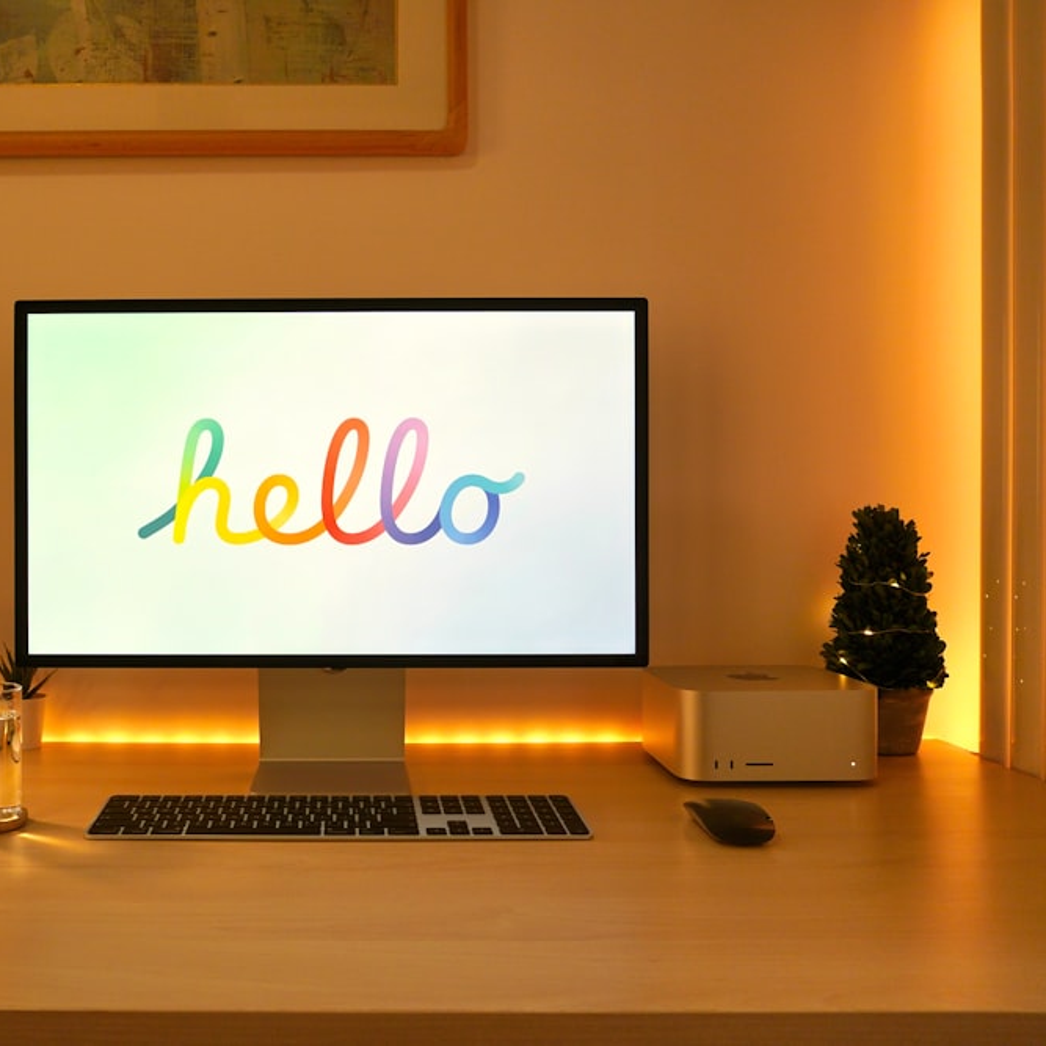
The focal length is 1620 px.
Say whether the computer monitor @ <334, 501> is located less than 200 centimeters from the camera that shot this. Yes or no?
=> Yes.
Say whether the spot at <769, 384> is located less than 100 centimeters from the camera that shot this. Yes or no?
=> No.
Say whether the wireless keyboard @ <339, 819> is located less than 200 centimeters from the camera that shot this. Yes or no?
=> Yes.
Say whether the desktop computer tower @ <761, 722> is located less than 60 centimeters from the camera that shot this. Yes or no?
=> No.
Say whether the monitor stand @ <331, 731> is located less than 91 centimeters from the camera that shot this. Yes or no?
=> No.
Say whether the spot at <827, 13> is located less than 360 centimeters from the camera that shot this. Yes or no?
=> Yes.
